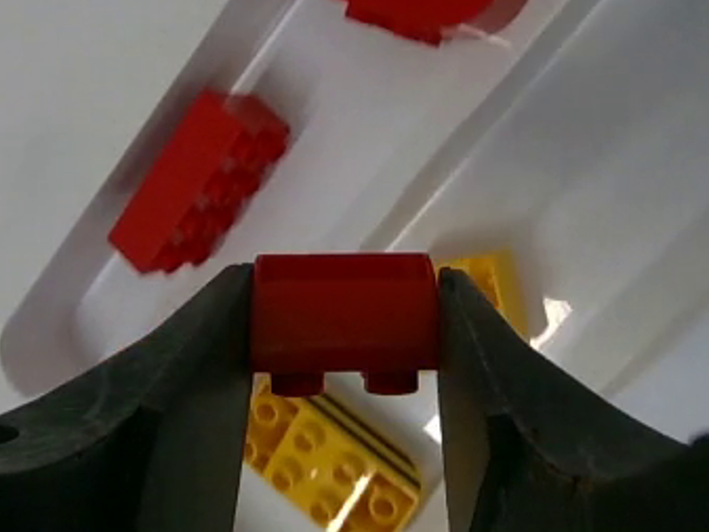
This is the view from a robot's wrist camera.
Estimate the distance from the camera to the spot at pixel (x=497, y=444). Tell me briefly. -> 7.8 cm, roughly.
Estimate the distance from the camera to the spot at pixel (x=432, y=440). Tell me briefly. -> 27.4 cm, roughly.
Estimate the distance from the camera to the spot at pixel (x=407, y=5). Tell me briefly. -> 22.5 cm, roughly.
Estimate the distance from the camera to the spot at pixel (x=89, y=162). Tell me briefly. -> 32.0 cm, roughly.
Estimate the distance from the camera to the spot at pixel (x=421, y=406). Tell me briefly. -> 27.4 cm, roughly.
Estimate the distance from the camera to the spot at pixel (x=413, y=516). Tell me briefly. -> 27.6 cm, roughly.
